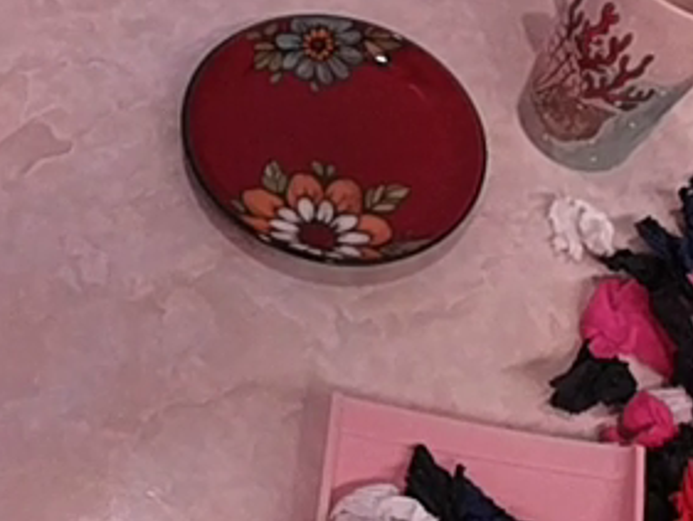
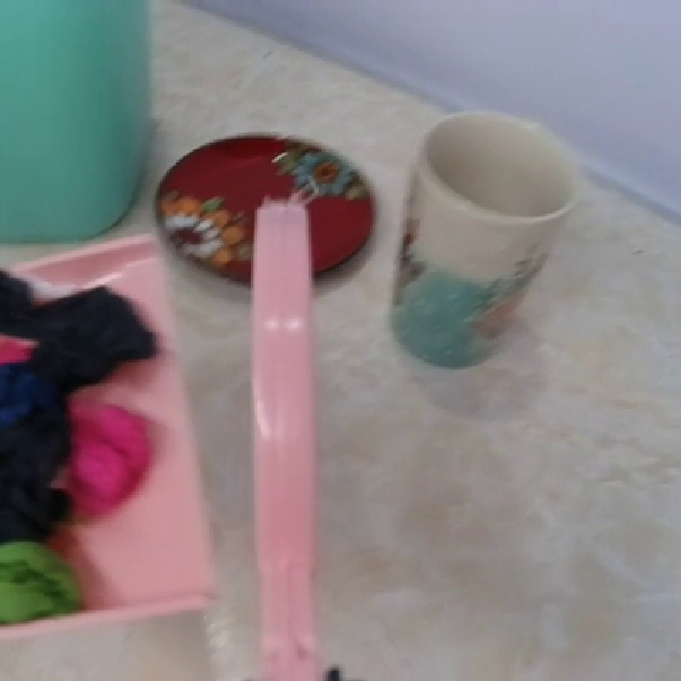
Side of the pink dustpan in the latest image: left.
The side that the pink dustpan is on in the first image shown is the right.
